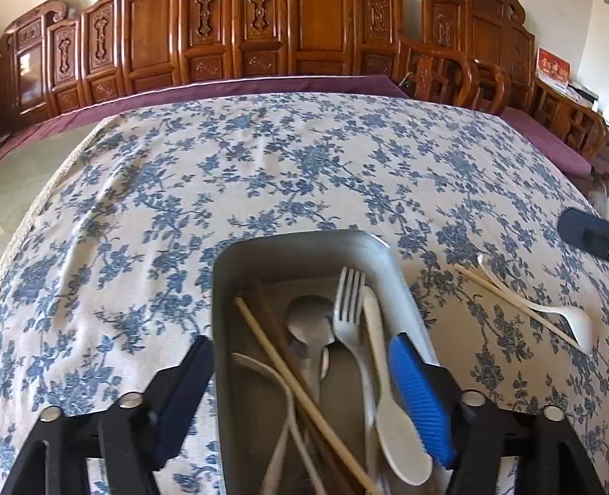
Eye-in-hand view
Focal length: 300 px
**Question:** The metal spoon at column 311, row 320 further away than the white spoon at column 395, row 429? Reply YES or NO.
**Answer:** YES.

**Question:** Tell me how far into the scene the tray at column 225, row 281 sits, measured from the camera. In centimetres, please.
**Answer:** 20.3 cm.

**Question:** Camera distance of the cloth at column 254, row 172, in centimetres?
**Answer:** 36.1 cm.

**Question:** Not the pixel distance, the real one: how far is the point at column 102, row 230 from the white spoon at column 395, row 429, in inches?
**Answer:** 13.3 in.

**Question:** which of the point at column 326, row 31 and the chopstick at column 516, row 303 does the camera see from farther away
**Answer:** The point at column 326, row 31.

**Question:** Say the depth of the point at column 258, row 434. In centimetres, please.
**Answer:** 16.4 cm.

